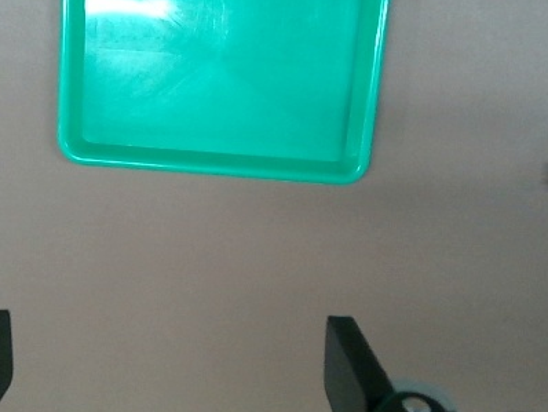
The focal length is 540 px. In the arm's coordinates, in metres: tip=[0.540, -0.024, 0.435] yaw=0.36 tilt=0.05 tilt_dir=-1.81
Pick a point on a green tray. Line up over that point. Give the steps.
Green tray: pixel (220, 50)
Going straight down, the gripper lands at: (204, 149)
Offset right in the image ≈ 0.019 m
Offset up in the image ≈ 0.110 m
Image right, in the arm's axes = (cos(yaw), sin(yaw)) = (cos(0.36), sin(0.36)) = (0.936, 0.352)
Image up, in the arm's axes = (-sin(yaw), cos(yaw)) = (-0.352, 0.936)
Move = offset right × image right + offset up × image up = 0.019 × (0.936, 0.352) + 0.110 × (-0.352, 0.936) = (-0.021, 0.110) m
New position = tip + move = (0.540, -0.024) + (-0.021, 0.110) = (0.519, 0.086) m
Distance to move = √((-0.021)² + 0.110²) = 0.112 m
Lined up already (within 0.02 m)? 0.112 ≥ 0.02, so no
